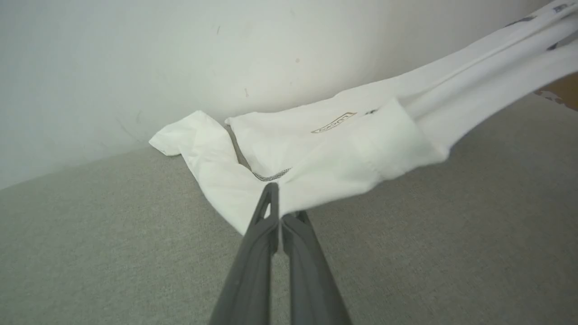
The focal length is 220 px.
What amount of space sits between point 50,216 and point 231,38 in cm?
38.6

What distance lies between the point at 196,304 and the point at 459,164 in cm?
31.3

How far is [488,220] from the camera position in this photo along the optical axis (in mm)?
211

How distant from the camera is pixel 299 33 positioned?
455 mm

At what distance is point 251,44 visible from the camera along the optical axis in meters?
0.44

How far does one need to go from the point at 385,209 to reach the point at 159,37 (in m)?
0.44

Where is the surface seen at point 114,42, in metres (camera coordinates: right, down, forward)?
(-0.290, -0.192, 0.358)

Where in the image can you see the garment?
[361,144]

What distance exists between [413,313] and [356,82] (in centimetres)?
54.1

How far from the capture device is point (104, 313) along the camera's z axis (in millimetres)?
170

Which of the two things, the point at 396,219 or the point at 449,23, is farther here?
the point at 449,23

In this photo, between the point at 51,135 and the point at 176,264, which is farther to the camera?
the point at 51,135

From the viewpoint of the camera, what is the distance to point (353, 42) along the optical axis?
511mm

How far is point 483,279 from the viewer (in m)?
0.17

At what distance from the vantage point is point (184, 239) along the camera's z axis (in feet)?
0.70

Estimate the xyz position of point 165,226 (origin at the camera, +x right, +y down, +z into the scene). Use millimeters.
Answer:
(-127, 72, 227)

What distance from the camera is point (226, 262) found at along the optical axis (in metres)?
0.19
